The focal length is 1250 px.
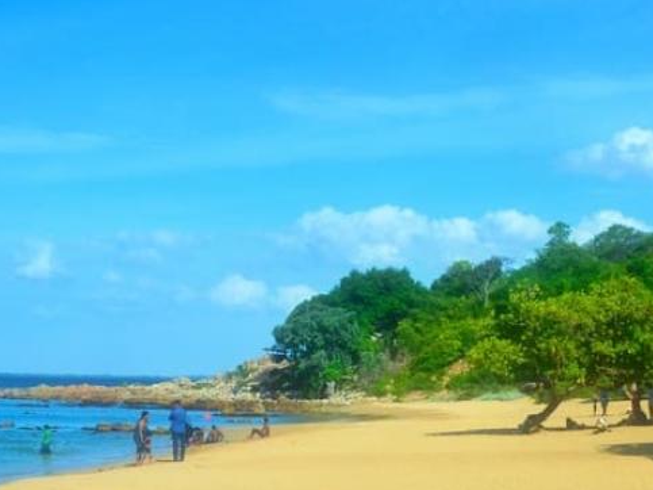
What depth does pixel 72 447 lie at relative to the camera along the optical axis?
5186cm

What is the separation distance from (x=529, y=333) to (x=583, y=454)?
8.53 meters

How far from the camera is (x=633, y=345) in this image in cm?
3658

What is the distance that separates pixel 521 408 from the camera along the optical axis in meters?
63.7

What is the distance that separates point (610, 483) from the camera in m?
22.1

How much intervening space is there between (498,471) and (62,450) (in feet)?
92.2

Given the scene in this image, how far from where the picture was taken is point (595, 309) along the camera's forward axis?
36772 millimetres

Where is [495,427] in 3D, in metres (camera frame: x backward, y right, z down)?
(-45.63, 6.23, 6.71)

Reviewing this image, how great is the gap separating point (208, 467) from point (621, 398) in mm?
35438

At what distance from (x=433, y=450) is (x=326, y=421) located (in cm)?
3224

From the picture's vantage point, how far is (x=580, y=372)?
120 ft

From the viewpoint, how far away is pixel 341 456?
3406 cm

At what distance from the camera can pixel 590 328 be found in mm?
36922

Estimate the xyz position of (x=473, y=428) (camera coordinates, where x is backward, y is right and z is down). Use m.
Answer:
(-45.96, 5.47, 6.80)

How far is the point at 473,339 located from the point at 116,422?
75.2ft

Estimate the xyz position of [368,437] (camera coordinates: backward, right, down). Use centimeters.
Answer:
(-4312, 146, 668)

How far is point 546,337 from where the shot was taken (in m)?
36.8
